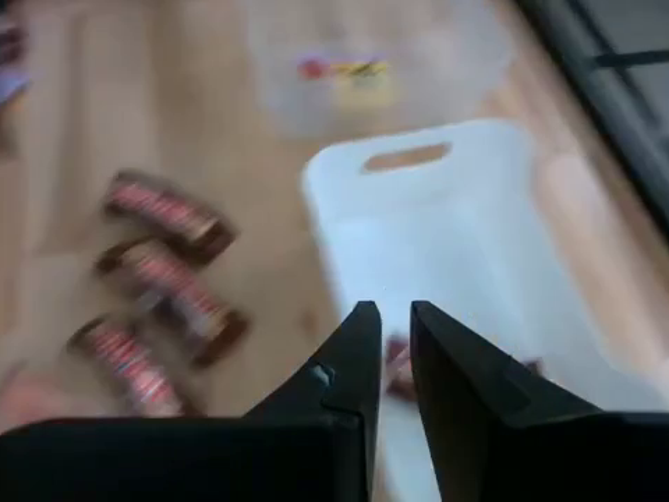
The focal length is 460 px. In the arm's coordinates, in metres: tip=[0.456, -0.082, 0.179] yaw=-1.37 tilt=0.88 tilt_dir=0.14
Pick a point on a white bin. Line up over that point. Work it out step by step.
White bin: pixel (328, 48)
Where the gripper would land: (360, 432)
Error right in the image: about -0.030 m
Error up in the image: about 0.322 m
Image right, in the arm's axes = (cos(yaw), sin(yaw)) = (cos(-1.37), sin(-1.37)) = (0.199, -0.980)
Image up, in the arm's axes = (-sin(yaw), cos(yaw)) = (0.980, 0.199)
Move = error right * image right + error up * image up = -0.030 * (0.199, -0.980) + 0.322 * (0.980, 0.199) = (0.310, 0.093) m
Goal = tip + move = (0.456, -0.082) + (0.310, 0.093) = (0.766, 0.011) m
Distance to move = sqrt(0.310^2 + 0.093^2) = 0.324 m
Lined up before the move (within 0.02 m)? 0.324 >= 0.02, so no
